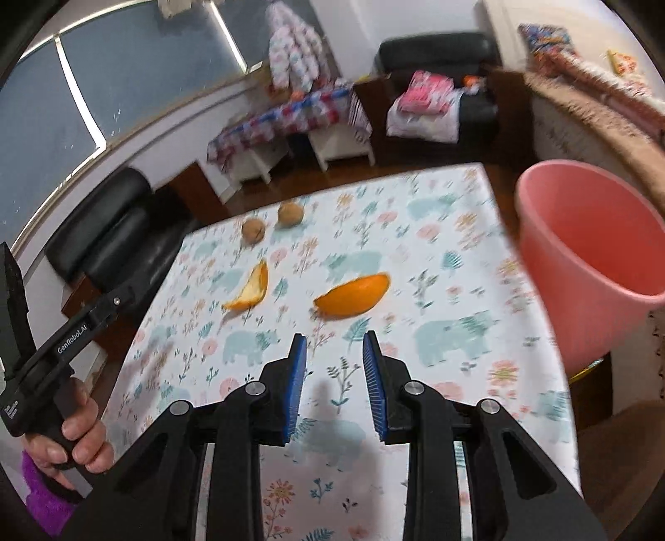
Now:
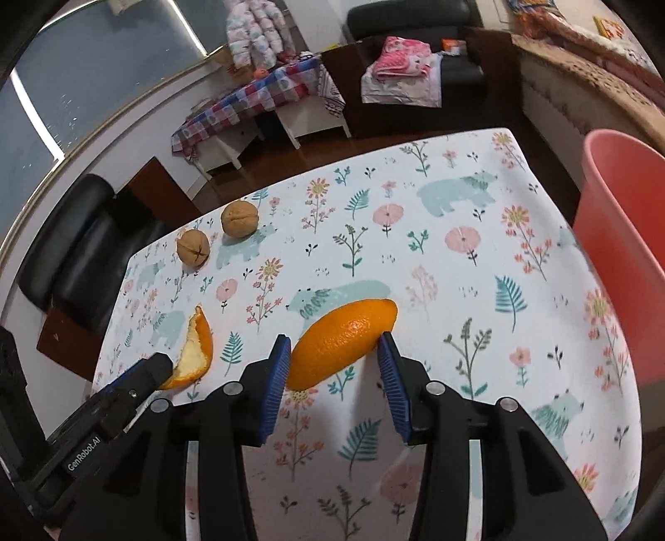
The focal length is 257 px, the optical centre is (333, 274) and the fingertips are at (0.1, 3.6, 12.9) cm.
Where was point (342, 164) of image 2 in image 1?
[359, 186]
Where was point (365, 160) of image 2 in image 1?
[377, 182]
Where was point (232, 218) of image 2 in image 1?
[286, 212]
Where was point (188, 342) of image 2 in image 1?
[248, 284]
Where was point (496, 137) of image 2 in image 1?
[468, 170]
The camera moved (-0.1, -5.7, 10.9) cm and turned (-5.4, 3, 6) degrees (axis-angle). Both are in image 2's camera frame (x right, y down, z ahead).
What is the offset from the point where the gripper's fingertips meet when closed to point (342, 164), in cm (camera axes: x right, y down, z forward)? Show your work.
Match in image 1: (359, 186)
Lens distortion: small
Corrected for the turn = (359, 186) rotated by (5.4, -3, -6) degrees = (335, 157)
Disparity in x = 335 - 342 = -7 px, too small to triangulate
Depth ≈ 22.1 cm
Right of the camera ≈ 0.8 cm
Down from the camera ≈ -10.1 cm
Offset = (right, down, depth) - fingertips = (0.8, -10.1, 22.1) - (0.1, 3.6, 12.9) = (0.7, -13.7, 9.2) cm
If I closed now, would that point be between the fingertips? no
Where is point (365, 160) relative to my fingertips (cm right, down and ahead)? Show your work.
Match in image 1: (377, 182)
Lens distortion: too large to triangulate
Depth ≈ 21.3 cm
Right of the camera ≈ 2.8 cm
Down from the camera ≈ -10.1 cm
Offset = (right, down, depth) - fingertips = (2.8, -10.1, 21.3) - (0.1, 3.6, 12.9) = (2.7, -13.7, 8.4) cm
If I closed now, would that point be between the fingertips? no
